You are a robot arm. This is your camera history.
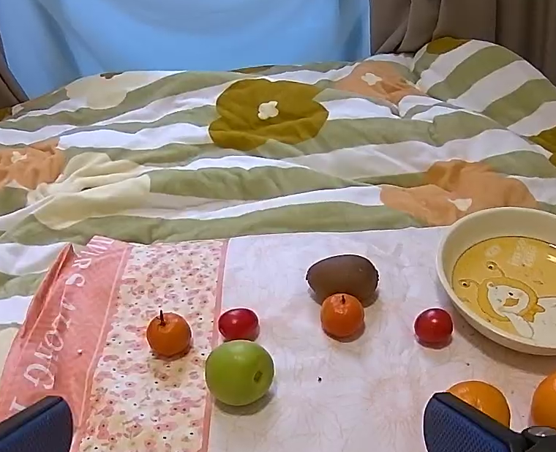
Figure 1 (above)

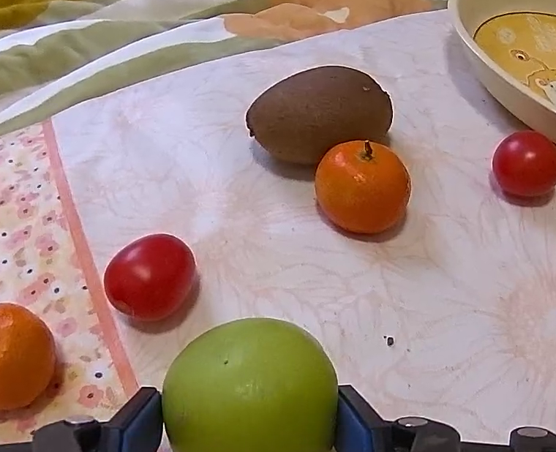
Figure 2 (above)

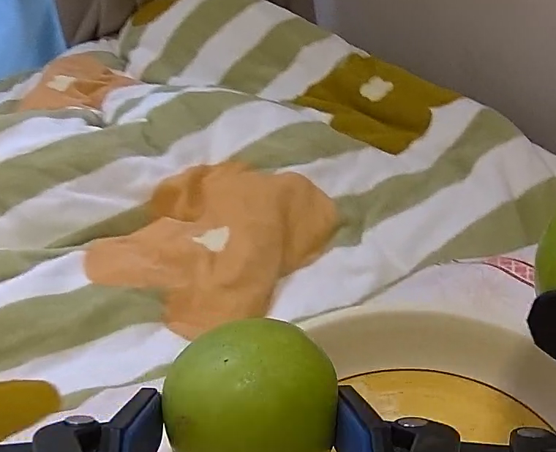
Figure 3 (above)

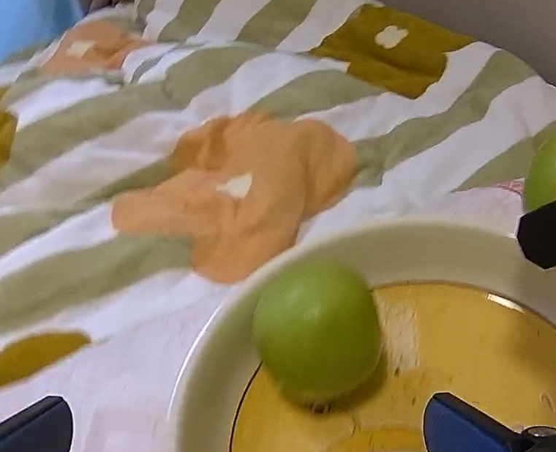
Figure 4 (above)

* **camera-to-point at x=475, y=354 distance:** 8.8 in.
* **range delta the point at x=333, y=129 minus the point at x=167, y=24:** -13.0 in.
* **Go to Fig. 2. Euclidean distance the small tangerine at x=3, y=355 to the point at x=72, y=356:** 1.2 in.
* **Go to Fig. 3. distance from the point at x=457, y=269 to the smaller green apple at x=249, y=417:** 8.9 in.
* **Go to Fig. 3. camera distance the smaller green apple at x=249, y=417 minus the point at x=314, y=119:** -24.5 in.
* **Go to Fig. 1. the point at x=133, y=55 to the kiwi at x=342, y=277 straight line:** 54.3 in.
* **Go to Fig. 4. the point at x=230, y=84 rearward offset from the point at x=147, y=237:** 6.4 in.
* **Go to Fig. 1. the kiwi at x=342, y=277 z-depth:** 19.6 in.
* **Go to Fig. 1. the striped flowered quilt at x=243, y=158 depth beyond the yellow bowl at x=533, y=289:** 22.8 in.
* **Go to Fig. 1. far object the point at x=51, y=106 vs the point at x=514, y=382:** The point at x=51, y=106.
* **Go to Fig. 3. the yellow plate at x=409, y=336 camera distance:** 9.4 in.
